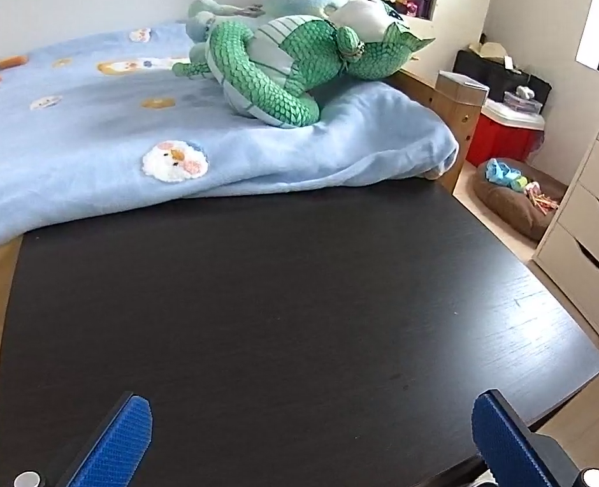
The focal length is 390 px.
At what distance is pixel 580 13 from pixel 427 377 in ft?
5.829

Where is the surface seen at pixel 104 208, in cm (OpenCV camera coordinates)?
(-23.1, -4.7, 42.7)

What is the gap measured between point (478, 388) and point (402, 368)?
0.073 m

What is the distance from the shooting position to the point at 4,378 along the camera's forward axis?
0.249 metres

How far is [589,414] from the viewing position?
68.0cm

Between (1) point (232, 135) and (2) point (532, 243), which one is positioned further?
(2) point (532, 243)

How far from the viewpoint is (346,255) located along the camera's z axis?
0.420m

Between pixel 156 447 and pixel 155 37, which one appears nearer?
pixel 156 447

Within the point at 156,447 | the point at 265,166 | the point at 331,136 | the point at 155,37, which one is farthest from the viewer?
the point at 155,37

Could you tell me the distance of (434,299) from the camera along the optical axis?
0.379 metres

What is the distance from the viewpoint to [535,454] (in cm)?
6.9

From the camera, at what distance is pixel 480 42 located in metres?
1.620

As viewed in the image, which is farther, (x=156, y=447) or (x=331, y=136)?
(x=331, y=136)

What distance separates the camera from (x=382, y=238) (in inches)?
17.83

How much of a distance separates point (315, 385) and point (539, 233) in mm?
1202

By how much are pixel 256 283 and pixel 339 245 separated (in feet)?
0.363

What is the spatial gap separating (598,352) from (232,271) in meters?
0.416

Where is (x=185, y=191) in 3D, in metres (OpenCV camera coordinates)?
(-0.137, -0.065, 0.459)

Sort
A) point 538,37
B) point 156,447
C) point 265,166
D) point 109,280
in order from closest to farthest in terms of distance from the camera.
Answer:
point 156,447, point 109,280, point 265,166, point 538,37

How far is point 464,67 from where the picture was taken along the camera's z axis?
156.4 centimetres

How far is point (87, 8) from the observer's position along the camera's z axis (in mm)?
1093

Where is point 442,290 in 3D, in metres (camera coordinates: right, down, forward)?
(0.150, 0.048, 0.390)

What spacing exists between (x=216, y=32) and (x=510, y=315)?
0.554 metres
